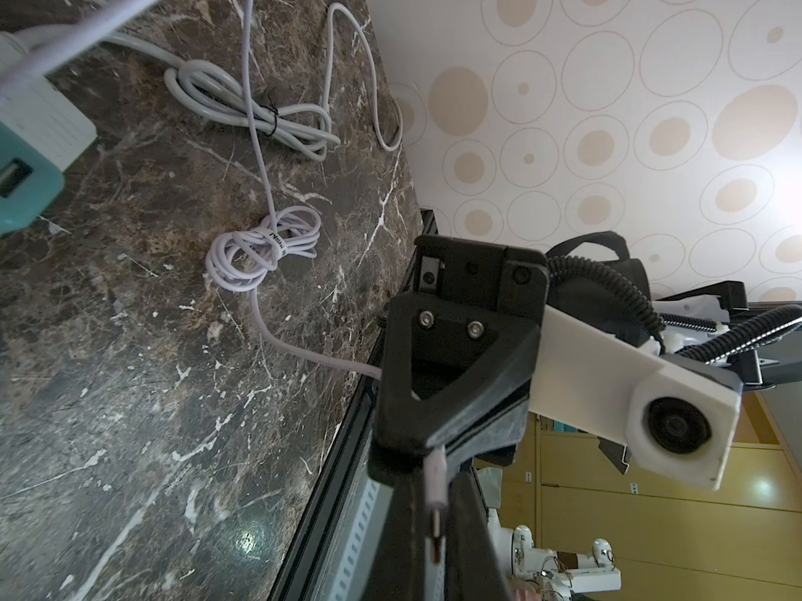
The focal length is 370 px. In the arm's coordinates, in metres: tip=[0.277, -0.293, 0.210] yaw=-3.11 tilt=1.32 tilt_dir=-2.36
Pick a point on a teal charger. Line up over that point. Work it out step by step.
Teal charger: at (0, 186)
Spot straight below the gripper: (372, 485)
Error right in the image: about -0.046 m
Error up in the image: about 0.081 m
Image right, in the arm's axes = (cos(yaw), sin(yaw)) = (cos(-3.11), sin(-3.11)) = (-1.000, -0.032)
Image up, in the arm's axes = (-sin(yaw), cos(yaw)) = (0.032, -1.000)
Move = error right * image right + error up * image up = -0.046 * (-1.000, -0.032) + 0.081 * (0.032, -1.000) = (0.049, -0.080) m
Target = tip + move = (0.277, -0.293) + (0.049, -0.080) = (0.326, -0.373) m
Distance to move = sqrt(0.049^2 + (-0.080)^2) = 0.094 m
Lined up before the move (within 0.02 m)? 0.094 >= 0.02, so no
